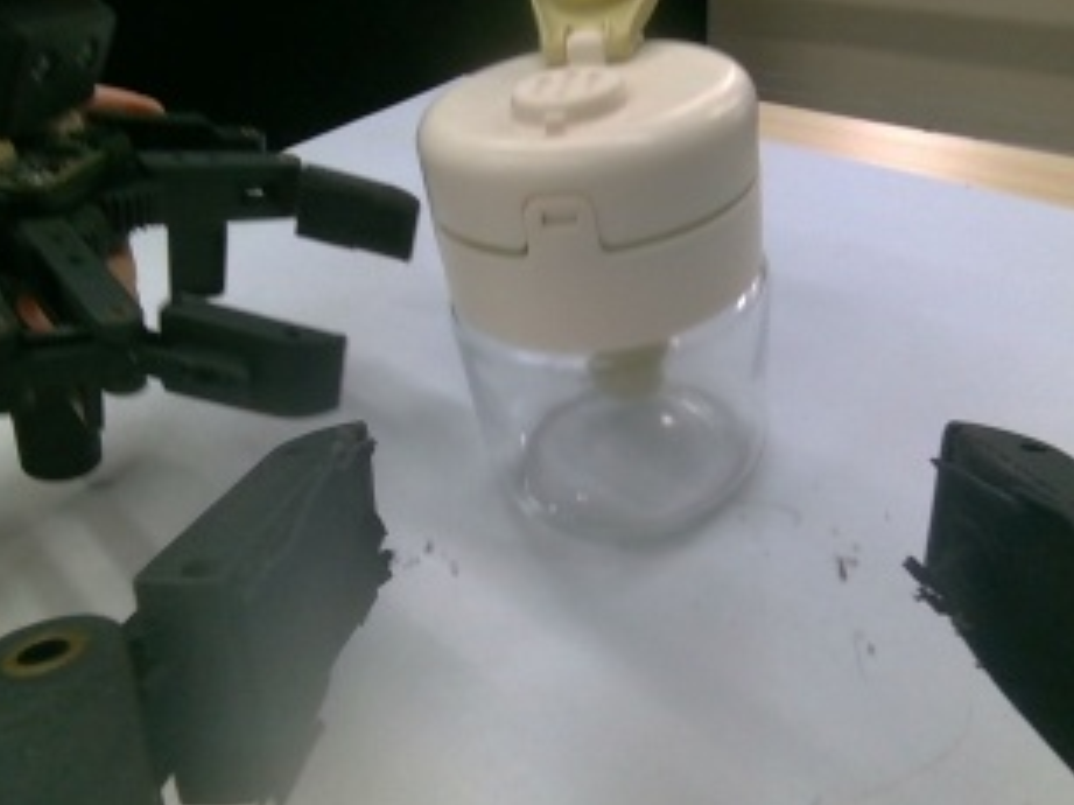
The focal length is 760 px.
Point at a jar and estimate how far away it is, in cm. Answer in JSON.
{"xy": [589, 155], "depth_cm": 14.6}
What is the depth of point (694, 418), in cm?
19.2
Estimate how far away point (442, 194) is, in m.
0.163
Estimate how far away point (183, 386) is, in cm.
16.6
